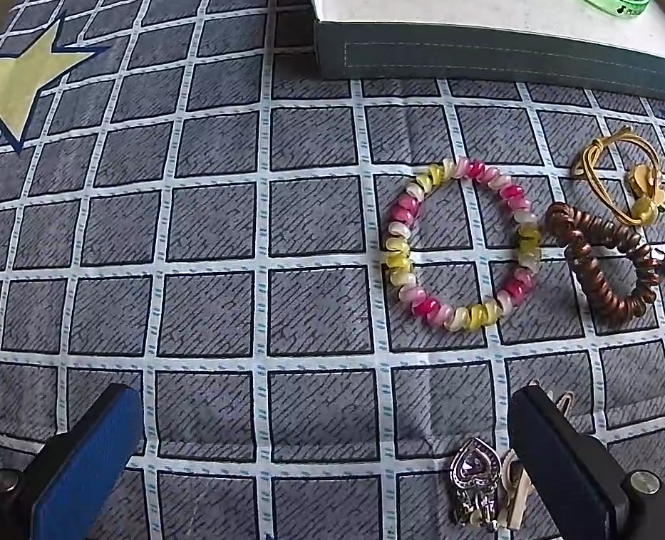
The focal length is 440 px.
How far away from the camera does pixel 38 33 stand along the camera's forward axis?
0.23 metres

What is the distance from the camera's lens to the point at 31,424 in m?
0.15

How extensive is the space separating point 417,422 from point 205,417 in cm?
7.5

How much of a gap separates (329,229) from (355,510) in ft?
0.35

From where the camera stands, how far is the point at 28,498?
0.06 m

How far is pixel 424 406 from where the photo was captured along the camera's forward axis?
14.8 cm

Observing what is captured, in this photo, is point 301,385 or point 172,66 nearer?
point 301,385

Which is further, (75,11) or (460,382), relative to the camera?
(75,11)

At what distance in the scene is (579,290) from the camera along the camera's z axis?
0.16 m

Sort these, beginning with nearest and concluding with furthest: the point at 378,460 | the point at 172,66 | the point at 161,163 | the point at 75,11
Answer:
the point at 378,460, the point at 161,163, the point at 172,66, the point at 75,11

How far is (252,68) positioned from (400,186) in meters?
0.10

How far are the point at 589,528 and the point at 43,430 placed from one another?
7.44 inches

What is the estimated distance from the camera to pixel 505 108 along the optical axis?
191 mm

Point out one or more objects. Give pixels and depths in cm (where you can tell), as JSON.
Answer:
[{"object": "shallow teal box", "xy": [525, 62], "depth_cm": 18.2}, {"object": "pink-yellow bead bracelet", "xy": [462, 247]}, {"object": "brown coil tie", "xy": [601, 273]}, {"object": "yellow hair tie", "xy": [622, 184]}]

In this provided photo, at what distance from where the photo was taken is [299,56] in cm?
20.6

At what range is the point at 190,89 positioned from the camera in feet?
0.66

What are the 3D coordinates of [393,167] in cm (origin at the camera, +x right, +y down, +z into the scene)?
(2.5, -4.3, 17.9)

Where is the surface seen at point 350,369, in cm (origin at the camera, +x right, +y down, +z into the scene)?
(0.6, 3.5, 15.2)
